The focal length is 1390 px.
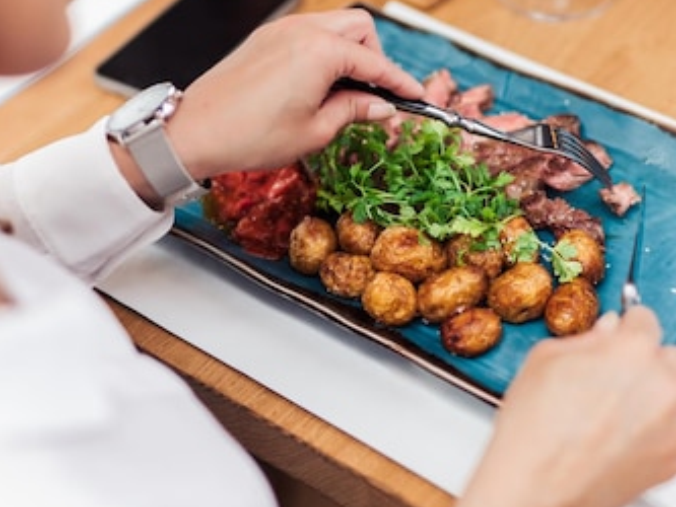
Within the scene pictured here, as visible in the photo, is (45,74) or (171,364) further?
(45,74)

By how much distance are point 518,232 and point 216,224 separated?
9.2 inches

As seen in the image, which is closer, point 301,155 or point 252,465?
point 252,465

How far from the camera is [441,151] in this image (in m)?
1.03

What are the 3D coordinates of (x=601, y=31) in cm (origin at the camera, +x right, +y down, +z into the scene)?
(23, -19, 121)

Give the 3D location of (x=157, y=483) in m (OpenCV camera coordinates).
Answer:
(-0.09, 0.12, 0.72)

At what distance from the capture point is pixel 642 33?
1203mm

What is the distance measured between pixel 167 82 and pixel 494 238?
0.36m

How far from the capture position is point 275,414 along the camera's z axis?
0.95 m

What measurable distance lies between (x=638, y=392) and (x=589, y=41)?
1.53ft

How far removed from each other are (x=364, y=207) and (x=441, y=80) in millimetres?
169

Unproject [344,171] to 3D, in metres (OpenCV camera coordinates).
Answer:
(0.00, -0.06, 1.03)

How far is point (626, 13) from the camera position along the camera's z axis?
1.23 metres

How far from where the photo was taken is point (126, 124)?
1.05m

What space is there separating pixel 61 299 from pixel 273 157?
34 cm

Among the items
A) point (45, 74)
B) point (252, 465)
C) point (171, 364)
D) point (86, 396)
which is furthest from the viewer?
point (45, 74)

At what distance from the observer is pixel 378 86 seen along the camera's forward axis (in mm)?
1038

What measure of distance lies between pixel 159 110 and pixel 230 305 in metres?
0.16

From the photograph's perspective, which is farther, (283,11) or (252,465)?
(283,11)

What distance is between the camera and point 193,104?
41.2 inches

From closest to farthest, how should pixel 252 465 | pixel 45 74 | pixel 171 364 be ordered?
pixel 252 465 < pixel 171 364 < pixel 45 74

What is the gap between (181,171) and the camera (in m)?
1.03

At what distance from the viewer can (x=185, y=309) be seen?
1.03m
